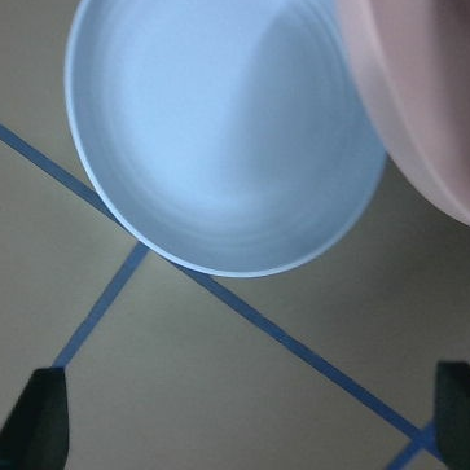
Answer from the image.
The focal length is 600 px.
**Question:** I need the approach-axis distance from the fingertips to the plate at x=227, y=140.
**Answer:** 23 cm

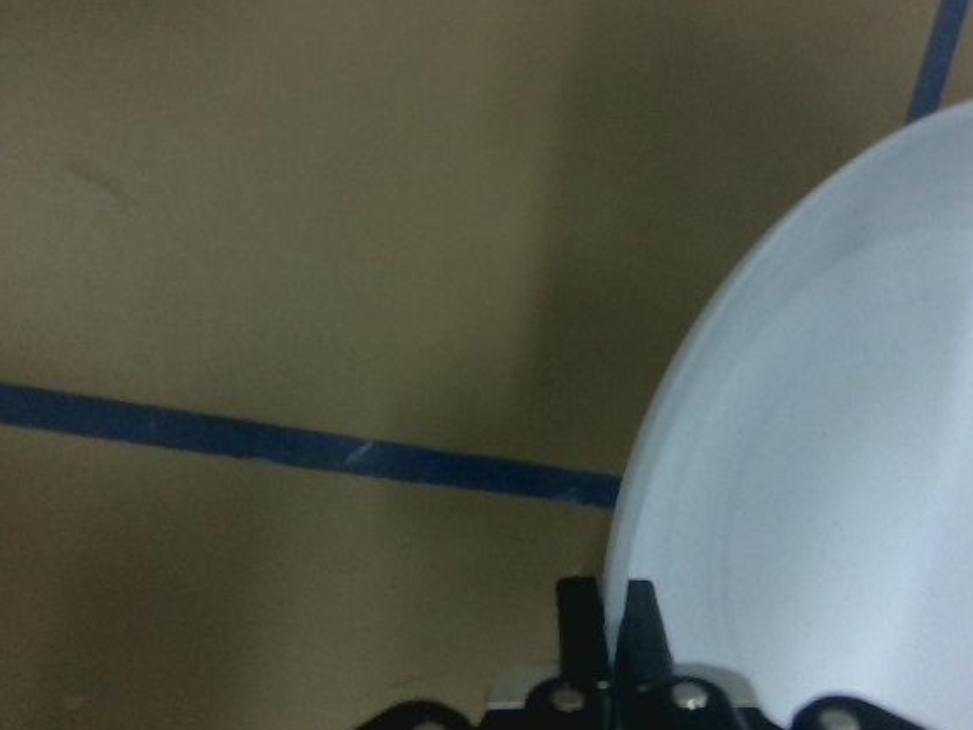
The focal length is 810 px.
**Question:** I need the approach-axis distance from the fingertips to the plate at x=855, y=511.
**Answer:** 4 cm

